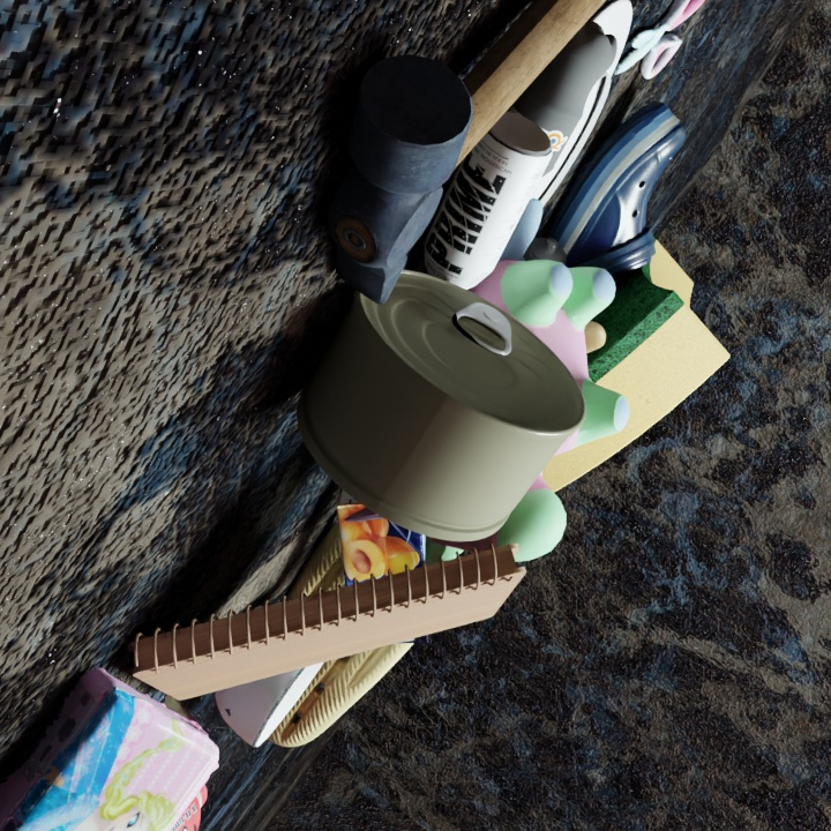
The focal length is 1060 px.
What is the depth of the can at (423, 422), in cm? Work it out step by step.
Endpoints: (330, 346), (539, 473)
Real size ≈ 12.3 cm
Size in the image = √((539 - 330)² + (473 - 346)²) = 245 px
Depth = focal length × real size / size in the image = 1060 × 12.3 / 245 = 53.2 cm
